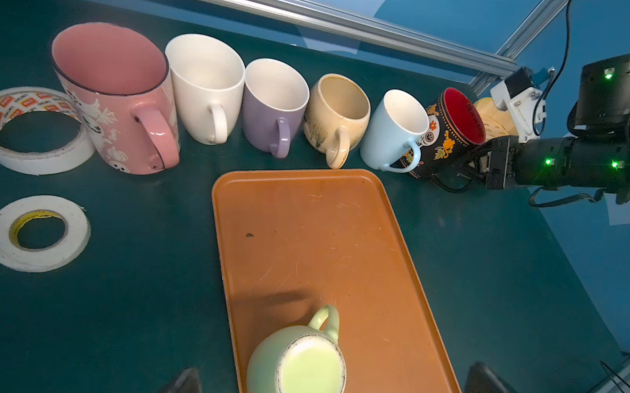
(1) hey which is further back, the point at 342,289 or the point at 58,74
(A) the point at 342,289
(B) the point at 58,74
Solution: A
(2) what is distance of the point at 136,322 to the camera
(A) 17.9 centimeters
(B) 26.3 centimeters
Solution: B
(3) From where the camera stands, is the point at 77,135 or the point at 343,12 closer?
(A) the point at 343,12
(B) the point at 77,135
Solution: B
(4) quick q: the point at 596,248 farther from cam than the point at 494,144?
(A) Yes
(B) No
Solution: A
